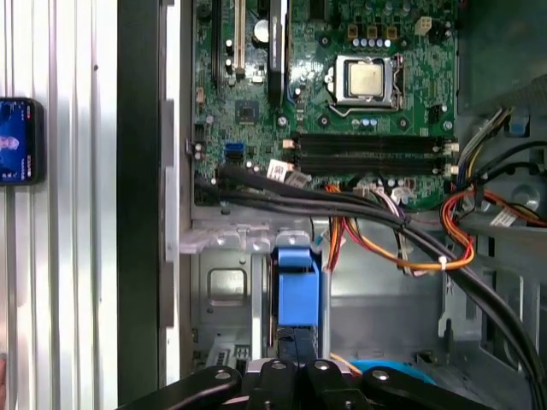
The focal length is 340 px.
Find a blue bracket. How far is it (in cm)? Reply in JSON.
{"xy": [299, 288], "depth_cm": 17.3}
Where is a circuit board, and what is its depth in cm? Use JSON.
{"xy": [238, 117], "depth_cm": 31.0}
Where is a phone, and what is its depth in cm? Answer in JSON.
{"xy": [21, 114], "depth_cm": 30.7}
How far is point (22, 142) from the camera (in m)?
0.307
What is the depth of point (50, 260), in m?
0.323
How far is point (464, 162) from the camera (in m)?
0.314
